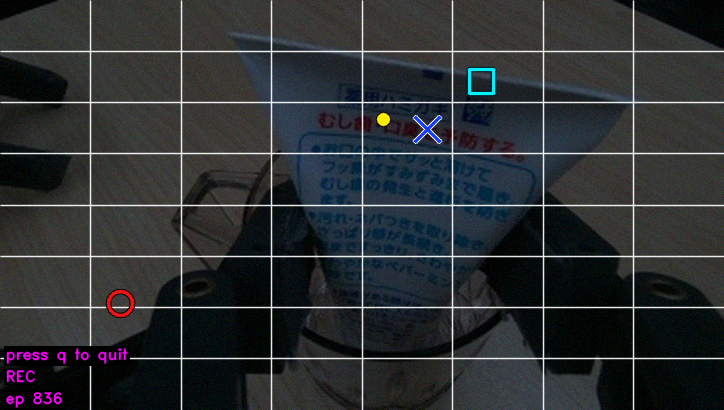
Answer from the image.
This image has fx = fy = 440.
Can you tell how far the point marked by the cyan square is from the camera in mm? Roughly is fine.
60mm.
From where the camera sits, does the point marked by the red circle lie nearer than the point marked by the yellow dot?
No.
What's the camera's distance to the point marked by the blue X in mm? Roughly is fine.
66mm.
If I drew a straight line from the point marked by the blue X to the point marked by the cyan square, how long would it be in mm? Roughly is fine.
11mm.
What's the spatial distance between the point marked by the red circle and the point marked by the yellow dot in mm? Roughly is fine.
195mm.
